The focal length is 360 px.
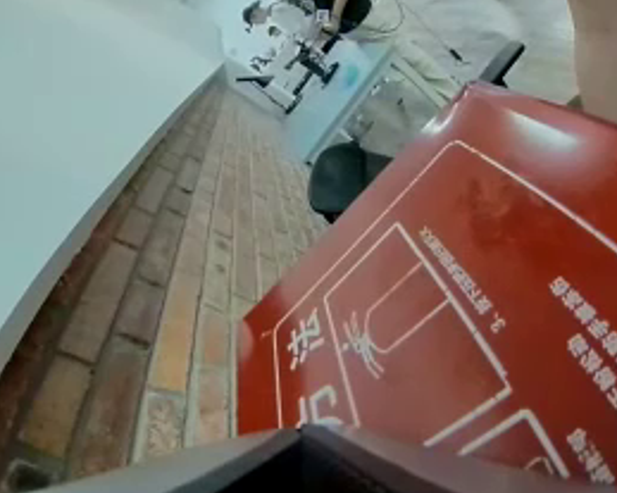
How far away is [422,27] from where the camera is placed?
2869 mm

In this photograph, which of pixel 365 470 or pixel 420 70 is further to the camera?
pixel 420 70

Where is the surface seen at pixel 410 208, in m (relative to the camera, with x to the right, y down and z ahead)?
(0.044, -0.016, 0.150)

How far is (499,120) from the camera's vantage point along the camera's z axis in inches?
5.39

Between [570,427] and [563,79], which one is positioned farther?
[563,79]

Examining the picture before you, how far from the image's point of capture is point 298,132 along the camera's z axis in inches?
94.49

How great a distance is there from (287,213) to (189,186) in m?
0.393

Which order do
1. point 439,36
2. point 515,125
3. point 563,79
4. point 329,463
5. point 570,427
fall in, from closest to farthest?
point 570,427 → point 329,463 → point 515,125 → point 563,79 → point 439,36

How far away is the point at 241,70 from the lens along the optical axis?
2967mm

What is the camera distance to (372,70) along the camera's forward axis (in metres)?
1.837

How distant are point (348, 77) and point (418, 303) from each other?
2.215 metres

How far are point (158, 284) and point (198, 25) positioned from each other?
3.076m

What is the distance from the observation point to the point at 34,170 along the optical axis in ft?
1.109

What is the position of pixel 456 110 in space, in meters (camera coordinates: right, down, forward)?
(0.070, -0.064, 0.156)

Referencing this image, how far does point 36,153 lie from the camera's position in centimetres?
36.2

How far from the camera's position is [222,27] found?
3.149m

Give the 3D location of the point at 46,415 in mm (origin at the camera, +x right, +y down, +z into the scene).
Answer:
(-258, 168, 282)

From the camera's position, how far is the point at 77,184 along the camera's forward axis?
37.1cm

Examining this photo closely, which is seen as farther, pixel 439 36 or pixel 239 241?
pixel 439 36

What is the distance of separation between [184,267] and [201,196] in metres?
0.320

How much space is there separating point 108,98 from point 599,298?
0.803 meters

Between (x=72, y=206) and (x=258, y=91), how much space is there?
2.926 meters

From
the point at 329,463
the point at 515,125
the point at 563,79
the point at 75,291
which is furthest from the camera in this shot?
the point at 563,79
